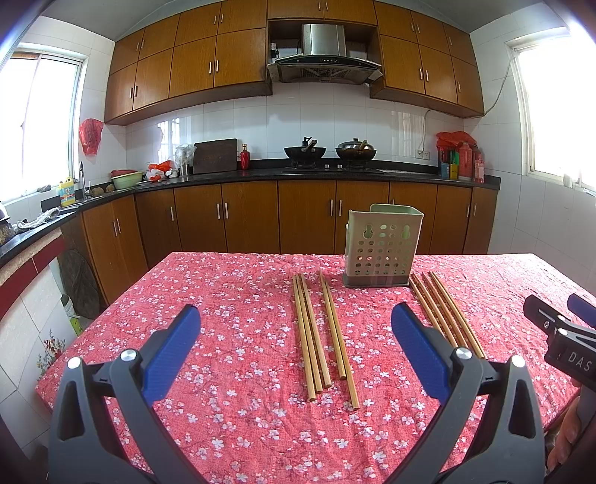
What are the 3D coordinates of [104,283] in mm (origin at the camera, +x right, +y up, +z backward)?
(-1265, -267, -1085)

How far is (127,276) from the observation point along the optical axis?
4.402ft

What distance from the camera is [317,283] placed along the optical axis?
0.427 metres

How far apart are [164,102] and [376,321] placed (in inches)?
82.94

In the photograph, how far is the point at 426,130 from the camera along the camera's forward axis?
1798mm

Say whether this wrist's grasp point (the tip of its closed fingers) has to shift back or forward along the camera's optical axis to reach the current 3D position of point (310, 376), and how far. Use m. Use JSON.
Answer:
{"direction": "forward", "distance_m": 0.092}

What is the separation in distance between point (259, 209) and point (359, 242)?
1.198m

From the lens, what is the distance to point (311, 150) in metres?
1.505

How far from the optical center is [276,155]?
190.3cm

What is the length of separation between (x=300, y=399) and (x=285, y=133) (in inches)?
78.47

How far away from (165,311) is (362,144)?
160.8 centimetres

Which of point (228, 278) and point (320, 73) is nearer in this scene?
point (228, 278)

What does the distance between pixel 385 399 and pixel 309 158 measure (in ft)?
5.240

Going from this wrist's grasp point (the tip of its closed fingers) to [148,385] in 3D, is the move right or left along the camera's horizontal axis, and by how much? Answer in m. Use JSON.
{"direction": "left", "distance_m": 0.051}

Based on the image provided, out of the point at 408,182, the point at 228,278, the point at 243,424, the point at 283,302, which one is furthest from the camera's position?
the point at 408,182

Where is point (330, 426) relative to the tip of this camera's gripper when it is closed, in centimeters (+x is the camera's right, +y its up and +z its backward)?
(3.2, -13.9, -3.4)

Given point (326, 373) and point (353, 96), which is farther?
point (353, 96)

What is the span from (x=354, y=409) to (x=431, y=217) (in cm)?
169.1

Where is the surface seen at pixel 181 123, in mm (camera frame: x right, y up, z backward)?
(-1109, 1153, -1782)

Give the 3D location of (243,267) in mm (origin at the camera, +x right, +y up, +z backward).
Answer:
(-117, -53, -485)

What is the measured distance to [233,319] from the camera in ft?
1.054

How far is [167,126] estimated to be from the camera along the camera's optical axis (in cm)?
178.3

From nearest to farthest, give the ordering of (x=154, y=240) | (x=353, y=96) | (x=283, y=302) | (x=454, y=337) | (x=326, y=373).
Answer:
(x=326, y=373) < (x=454, y=337) < (x=283, y=302) < (x=154, y=240) < (x=353, y=96)

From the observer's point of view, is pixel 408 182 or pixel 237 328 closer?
pixel 237 328

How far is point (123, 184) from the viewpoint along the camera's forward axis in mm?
1608

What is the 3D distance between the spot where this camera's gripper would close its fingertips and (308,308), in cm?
22.5

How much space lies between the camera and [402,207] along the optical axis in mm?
398
